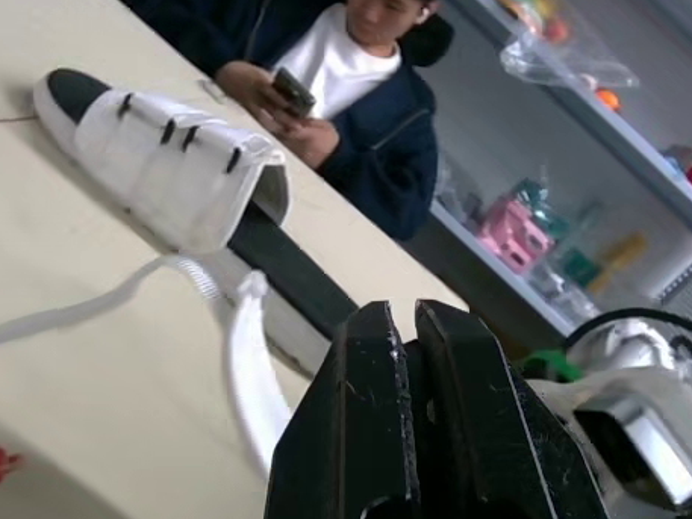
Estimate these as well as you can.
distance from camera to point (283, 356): 35.9 cm
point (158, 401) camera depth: 25.6 cm
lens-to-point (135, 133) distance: 34.6 cm
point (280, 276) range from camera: 36.9 cm
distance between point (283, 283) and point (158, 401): 12.4 cm
